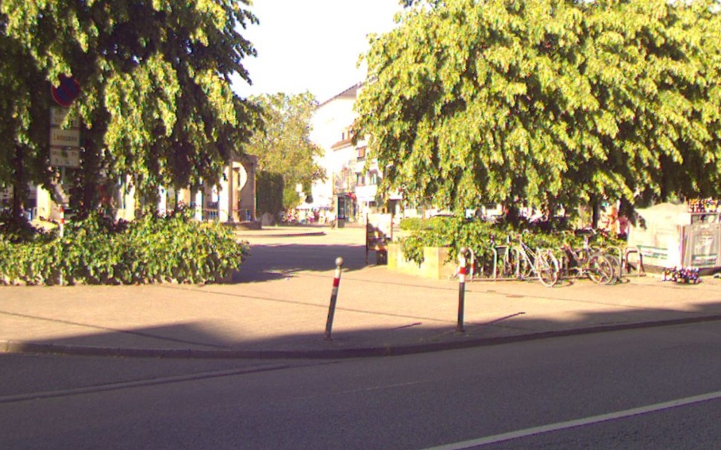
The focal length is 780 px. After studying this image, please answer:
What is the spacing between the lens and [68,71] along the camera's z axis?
13.5m

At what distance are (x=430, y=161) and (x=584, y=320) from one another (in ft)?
22.1

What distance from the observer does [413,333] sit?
31.7ft

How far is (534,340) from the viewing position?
979 cm

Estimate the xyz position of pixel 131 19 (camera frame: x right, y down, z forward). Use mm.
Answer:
(-4155, -3584, 13706)

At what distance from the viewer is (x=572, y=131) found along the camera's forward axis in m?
17.4

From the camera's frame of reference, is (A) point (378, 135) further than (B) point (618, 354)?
Yes

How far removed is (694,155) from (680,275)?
4.25 meters

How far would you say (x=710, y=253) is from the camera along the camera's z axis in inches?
748

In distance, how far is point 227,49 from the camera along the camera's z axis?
51.8 ft

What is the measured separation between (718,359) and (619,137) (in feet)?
36.9

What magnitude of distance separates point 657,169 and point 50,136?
14848mm

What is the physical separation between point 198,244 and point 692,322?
26.9 ft

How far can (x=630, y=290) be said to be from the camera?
584 inches

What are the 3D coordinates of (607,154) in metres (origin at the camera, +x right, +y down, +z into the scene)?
(5.94, -1.67, 19.64)

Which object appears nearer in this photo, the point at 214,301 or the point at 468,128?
the point at 214,301

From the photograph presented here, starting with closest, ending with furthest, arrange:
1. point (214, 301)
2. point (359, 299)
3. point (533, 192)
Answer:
point (214, 301) < point (359, 299) < point (533, 192)

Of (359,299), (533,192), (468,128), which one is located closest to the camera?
(359,299)

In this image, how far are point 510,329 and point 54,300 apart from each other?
21.4ft

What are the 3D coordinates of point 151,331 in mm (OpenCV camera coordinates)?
(-2508, 1220, 9192)

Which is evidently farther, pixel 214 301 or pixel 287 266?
pixel 287 266

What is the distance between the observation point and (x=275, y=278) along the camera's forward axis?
48.5 feet

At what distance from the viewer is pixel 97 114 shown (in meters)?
14.8
